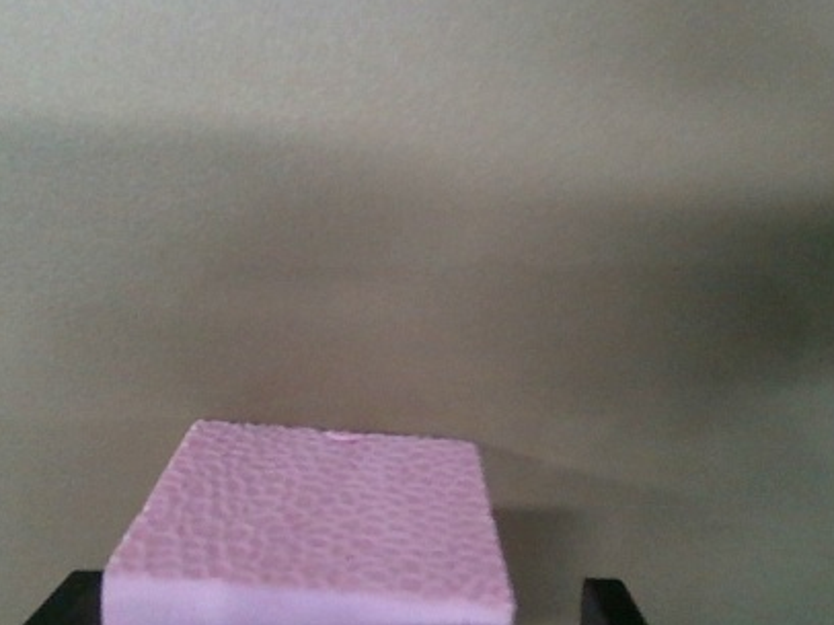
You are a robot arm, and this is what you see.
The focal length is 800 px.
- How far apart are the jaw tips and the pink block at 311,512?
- About 0.044m.
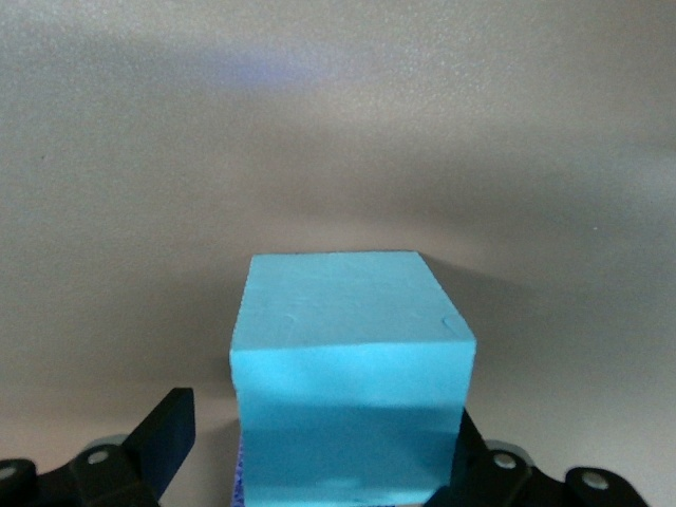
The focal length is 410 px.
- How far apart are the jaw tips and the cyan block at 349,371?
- About 0.070m.
